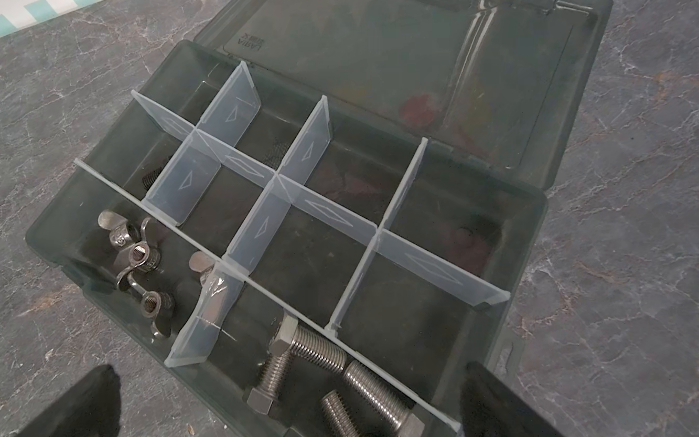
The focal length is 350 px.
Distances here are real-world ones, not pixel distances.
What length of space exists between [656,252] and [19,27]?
2.283ft

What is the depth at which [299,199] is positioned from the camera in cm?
24.9

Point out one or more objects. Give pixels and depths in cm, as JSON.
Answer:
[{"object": "open organizer box", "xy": [50, 237], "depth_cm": 23.6}]

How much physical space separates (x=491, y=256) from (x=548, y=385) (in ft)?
0.246

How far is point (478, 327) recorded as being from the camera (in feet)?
0.756

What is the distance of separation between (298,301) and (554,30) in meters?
0.297

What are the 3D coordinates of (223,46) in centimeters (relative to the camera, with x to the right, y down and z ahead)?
(-11.7, -15.0, 30.2)

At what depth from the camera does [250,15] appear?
32.2 centimetres

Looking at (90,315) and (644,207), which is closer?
(90,315)

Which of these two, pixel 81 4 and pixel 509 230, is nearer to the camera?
pixel 509 230

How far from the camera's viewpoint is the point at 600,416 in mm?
236

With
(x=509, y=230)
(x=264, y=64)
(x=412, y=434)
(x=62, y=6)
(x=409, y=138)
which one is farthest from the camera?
(x=62, y=6)

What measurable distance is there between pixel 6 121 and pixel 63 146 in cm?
9.1

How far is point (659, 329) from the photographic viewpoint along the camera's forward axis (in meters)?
0.250

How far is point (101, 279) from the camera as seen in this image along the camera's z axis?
0.235 meters

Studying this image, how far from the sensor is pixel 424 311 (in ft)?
0.822

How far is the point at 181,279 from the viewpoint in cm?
25.6

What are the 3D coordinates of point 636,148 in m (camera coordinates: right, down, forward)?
(0.200, -0.049, 0.288)
